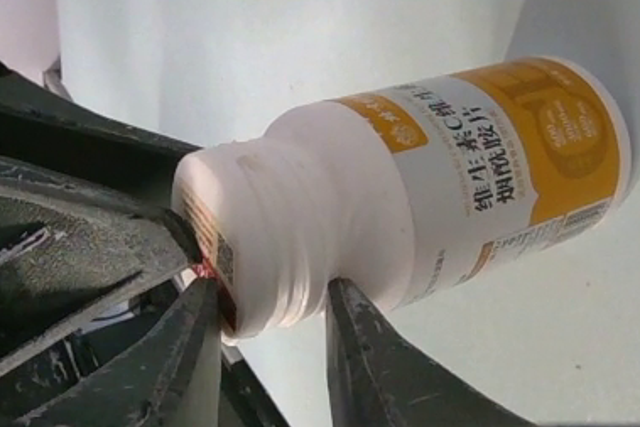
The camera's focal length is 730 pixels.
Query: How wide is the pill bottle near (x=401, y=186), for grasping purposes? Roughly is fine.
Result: 5 cm
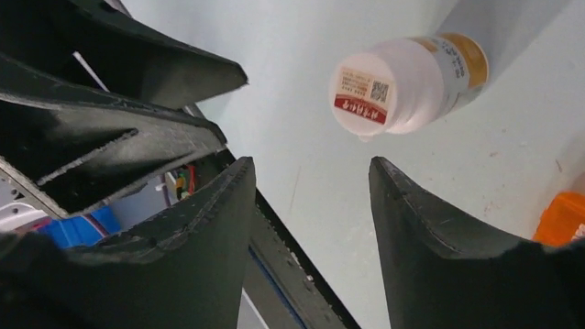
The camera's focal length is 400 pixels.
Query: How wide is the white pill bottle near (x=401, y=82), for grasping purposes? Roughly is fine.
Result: 4 cm
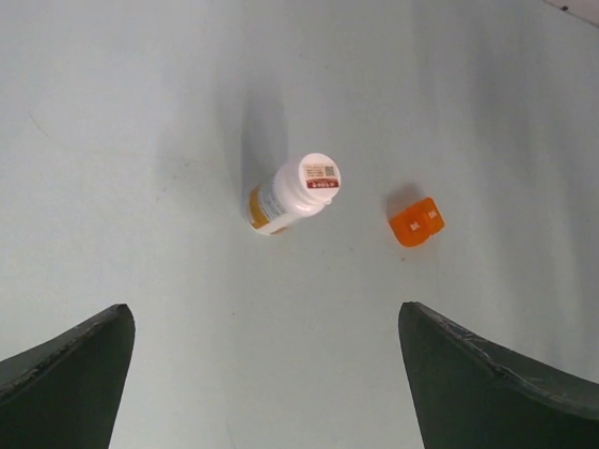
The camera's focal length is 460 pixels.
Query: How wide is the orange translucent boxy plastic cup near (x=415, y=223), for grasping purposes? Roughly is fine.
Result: 5 cm
